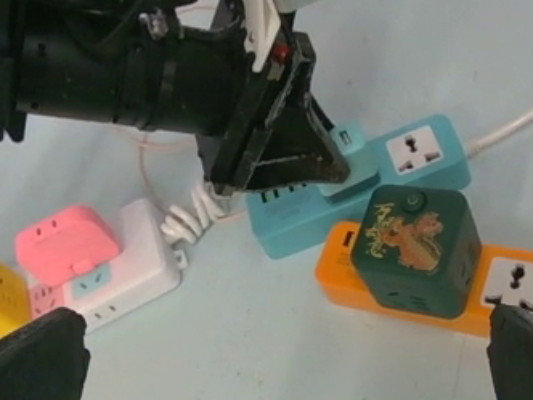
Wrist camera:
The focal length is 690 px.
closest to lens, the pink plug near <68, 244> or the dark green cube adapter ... dark green cube adapter
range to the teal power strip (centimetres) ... 48.6
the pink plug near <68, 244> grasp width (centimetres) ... 6.7
